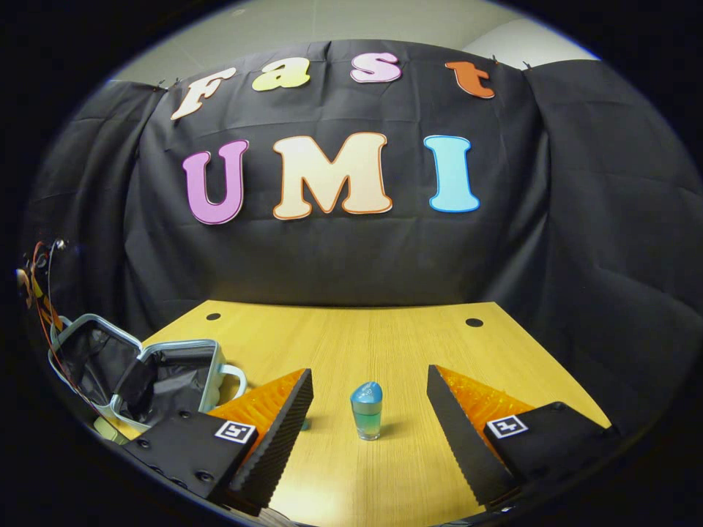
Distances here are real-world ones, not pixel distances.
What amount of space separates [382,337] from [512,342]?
353 mm

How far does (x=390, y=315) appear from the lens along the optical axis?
694 mm

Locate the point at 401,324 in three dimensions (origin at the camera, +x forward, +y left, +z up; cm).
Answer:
(63.7, -14.1, -19.7)

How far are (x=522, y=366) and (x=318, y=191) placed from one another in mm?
768

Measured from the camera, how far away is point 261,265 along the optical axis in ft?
2.449

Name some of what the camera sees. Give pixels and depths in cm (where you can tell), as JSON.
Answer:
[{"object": "yellow wooden table", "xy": [353, 337], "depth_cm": 58.5}, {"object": "little blue bottle", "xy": [366, 410], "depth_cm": 22.6}, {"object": "suitcase", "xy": [141, 380]}]

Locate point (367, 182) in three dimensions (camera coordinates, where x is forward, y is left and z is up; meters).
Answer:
(0.673, -0.045, 0.278)

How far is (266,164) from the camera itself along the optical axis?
660 mm

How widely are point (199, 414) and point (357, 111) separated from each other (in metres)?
0.876

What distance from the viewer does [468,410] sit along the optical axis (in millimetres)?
81

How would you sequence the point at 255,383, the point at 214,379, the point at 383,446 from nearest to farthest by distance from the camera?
1. the point at 383,446
2. the point at 214,379
3. the point at 255,383

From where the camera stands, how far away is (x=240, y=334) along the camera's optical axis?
584 millimetres

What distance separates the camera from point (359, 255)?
72.1 cm

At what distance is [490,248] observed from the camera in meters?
0.698

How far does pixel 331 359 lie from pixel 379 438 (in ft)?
0.812

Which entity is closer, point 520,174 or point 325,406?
point 325,406

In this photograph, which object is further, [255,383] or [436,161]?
[436,161]

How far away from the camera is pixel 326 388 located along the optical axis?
0.396 metres
